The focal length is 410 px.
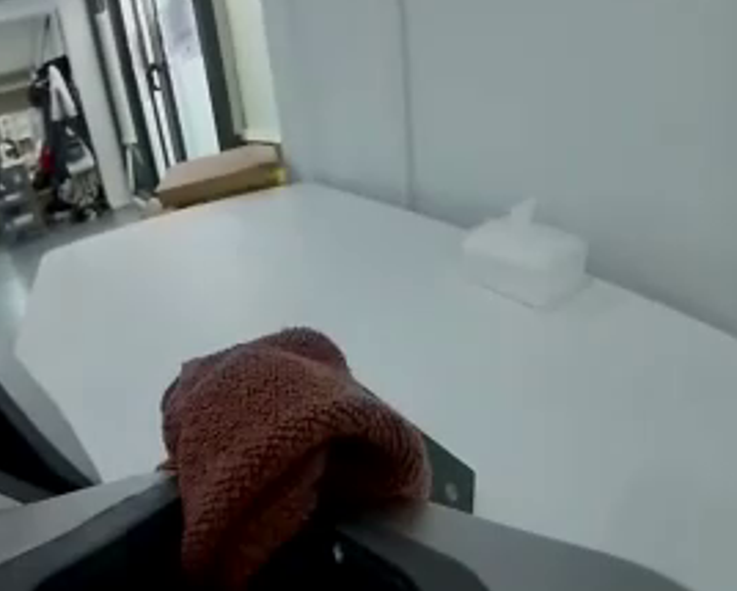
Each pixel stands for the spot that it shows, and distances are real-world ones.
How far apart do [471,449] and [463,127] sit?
47.4cm

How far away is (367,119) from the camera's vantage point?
725 millimetres

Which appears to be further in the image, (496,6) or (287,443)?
(496,6)

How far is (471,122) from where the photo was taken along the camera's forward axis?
1.915ft

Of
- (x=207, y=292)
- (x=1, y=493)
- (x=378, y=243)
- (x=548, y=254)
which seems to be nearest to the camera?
(x=1, y=493)

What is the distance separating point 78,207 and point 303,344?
3.764m

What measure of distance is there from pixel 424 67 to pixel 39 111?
3619mm

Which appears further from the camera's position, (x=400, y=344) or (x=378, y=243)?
(x=378, y=243)

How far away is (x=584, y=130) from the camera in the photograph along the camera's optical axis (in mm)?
466

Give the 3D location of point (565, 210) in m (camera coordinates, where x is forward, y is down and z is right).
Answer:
(0.517, -0.100, 0.244)

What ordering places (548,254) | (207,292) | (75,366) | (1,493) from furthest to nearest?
(207,292) → (548,254) → (75,366) → (1,493)

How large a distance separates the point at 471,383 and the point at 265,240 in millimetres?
381

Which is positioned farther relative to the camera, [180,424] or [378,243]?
[378,243]

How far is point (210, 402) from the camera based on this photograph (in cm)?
8.9

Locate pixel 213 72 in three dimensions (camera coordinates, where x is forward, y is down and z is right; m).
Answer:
(1.492, -0.929, -0.592)

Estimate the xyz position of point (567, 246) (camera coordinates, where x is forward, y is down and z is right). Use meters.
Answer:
(0.413, -0.045, 0.195)

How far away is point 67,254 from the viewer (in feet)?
1.909

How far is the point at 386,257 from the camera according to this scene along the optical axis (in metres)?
0.527

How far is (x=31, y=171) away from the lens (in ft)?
8.949

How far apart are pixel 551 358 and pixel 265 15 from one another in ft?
2.778

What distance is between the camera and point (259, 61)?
4.601 ft

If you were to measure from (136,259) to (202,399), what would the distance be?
551 millimetres

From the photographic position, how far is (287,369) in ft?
0.307
